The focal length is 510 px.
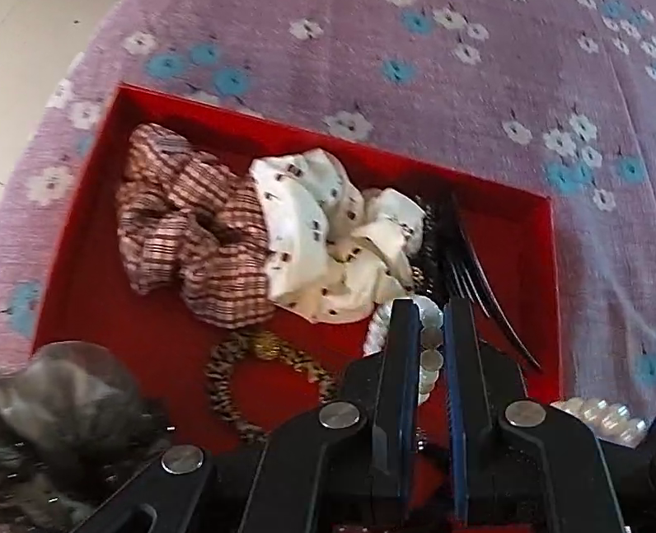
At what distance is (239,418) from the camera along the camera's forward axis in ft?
0.699

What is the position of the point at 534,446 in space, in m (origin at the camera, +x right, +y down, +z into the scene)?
(0.031, 0.030, 0.072)

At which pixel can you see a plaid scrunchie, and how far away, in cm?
(189, 226), 20.8 cm

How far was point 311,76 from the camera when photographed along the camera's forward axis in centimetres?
29.6

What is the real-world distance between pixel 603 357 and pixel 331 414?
24.8 centimetres

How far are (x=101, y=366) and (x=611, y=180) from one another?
34.0 centimetres

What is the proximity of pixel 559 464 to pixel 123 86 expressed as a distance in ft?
0.757

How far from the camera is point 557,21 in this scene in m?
0.373

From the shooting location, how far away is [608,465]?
70 mm

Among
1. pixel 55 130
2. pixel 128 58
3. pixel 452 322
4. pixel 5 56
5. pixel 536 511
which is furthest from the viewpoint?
pixel 5 56

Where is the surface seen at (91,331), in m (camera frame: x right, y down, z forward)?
(-0.108, 0.033, 0.213)

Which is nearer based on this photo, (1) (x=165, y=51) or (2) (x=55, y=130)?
(2) (x=55, y=130)

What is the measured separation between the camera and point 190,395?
213 mm

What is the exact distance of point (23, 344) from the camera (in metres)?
0.206

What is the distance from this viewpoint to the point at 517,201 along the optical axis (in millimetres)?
264

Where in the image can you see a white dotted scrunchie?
(330, 235)

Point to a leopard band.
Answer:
(255,375)

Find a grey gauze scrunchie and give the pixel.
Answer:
(41, 432)

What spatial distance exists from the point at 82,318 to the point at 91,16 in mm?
1298

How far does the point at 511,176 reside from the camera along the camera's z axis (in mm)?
303

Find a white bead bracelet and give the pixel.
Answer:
(428,358)

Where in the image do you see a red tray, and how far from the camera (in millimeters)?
(82, 226), 213 millimeters

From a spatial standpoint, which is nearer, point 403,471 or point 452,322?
point 403,471
